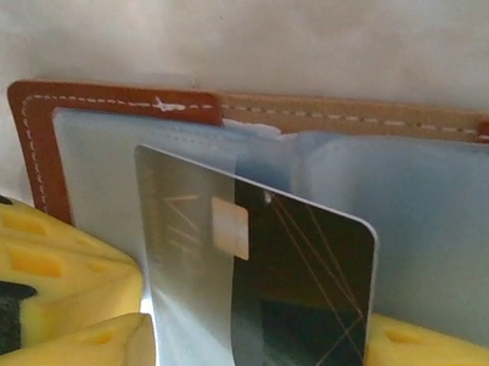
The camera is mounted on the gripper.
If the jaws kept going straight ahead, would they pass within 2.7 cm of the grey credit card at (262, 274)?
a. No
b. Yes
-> b. Yes
